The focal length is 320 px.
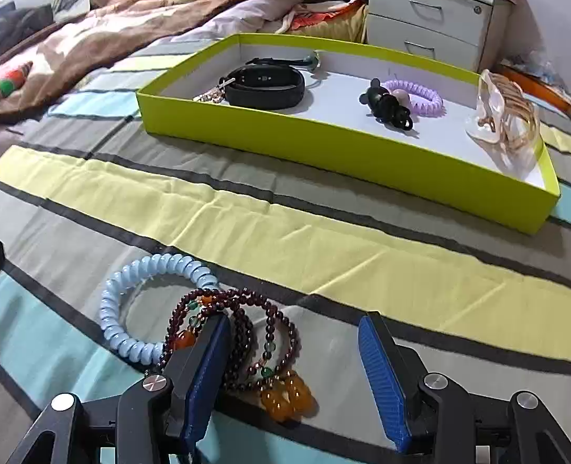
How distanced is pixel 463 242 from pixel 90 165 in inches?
9.59

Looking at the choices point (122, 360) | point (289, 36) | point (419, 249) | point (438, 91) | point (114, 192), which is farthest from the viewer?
point (289, 36)

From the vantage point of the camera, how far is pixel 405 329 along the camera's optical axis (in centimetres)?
12.1

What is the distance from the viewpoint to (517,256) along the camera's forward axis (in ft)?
0.458

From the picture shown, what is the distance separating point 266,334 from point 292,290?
2.4cm

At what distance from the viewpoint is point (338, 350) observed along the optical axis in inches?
4.62

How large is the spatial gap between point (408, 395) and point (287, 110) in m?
0.203

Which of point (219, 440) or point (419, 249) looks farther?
point (419, 249)

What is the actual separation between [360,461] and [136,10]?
1547 mm

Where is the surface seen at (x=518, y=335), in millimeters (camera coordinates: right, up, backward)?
(105, -46, -112)

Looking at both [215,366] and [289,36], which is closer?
[215,366]

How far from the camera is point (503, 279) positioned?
0.431ft

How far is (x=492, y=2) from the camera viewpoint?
551 mm

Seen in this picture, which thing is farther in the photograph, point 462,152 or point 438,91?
point 438,91

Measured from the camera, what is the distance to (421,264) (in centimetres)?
14.0

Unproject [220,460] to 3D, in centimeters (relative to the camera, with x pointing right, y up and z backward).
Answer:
(-2.3, -8.0, -9.1)

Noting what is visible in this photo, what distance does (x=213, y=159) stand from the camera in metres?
0.193

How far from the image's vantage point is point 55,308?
0.129 metres

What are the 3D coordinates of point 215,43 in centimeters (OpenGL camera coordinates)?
(-6.6, 17.6, -26.0)

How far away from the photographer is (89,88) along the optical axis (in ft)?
1.010

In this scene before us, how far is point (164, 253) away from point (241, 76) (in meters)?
0.167

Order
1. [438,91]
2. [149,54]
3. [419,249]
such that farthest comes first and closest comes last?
[149,54] > [438,91] > [419,249]

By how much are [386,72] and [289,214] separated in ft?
0.611
